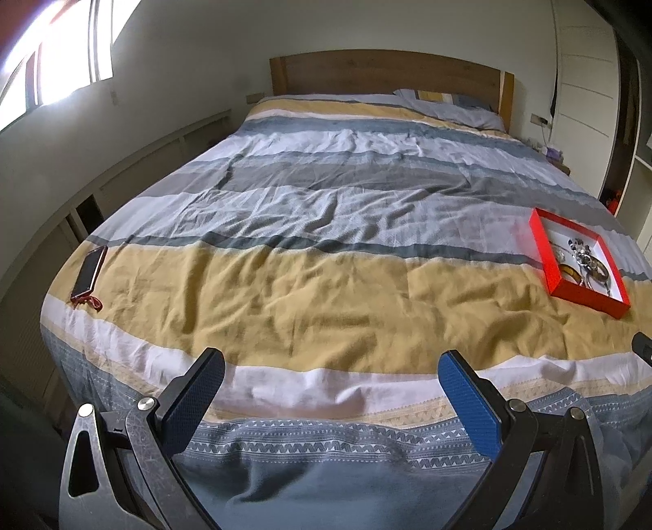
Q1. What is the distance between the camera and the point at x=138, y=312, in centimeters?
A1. 28.1 cm

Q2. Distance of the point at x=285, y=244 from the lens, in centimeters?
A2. 35.2 cm

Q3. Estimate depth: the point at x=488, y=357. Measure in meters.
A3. 0.209 m

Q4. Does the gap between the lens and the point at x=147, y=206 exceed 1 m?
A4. no

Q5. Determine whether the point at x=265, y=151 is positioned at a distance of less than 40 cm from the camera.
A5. no

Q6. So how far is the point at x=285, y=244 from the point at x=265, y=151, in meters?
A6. 0.546 m

